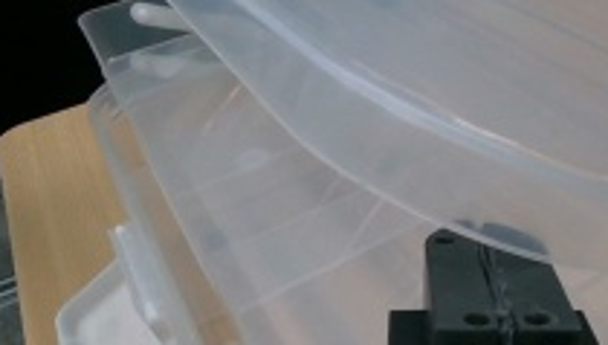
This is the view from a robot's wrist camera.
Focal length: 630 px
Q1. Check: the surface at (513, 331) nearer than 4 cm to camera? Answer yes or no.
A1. No.

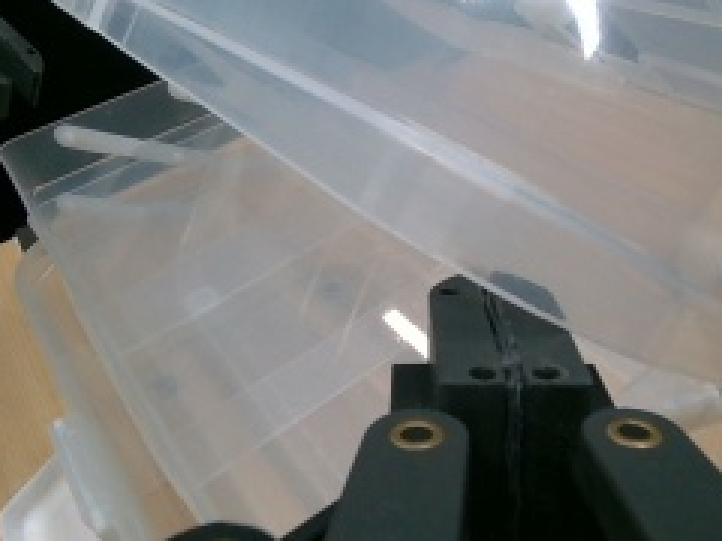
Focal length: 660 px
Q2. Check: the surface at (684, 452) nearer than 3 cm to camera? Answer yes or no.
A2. No.

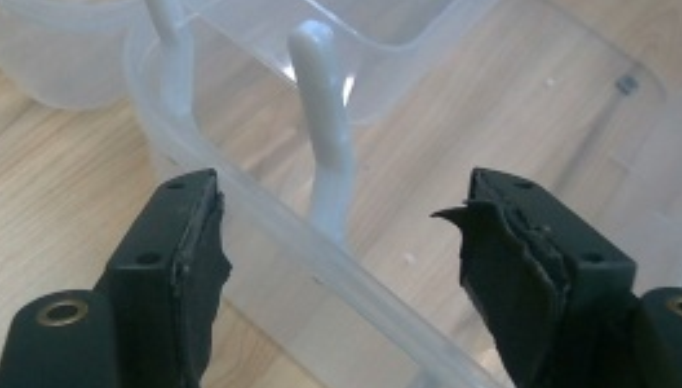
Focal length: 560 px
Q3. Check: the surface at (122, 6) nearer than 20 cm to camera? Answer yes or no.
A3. No.

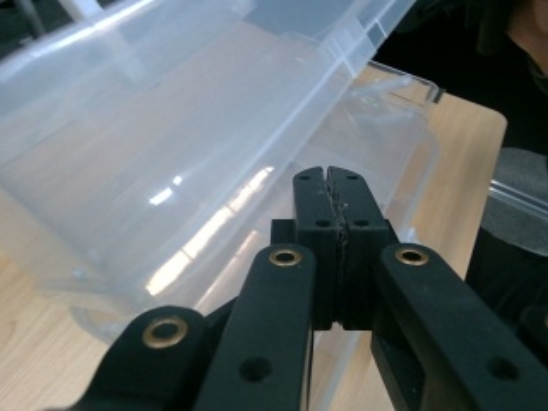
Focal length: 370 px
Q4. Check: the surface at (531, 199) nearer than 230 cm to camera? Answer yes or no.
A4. Yes.

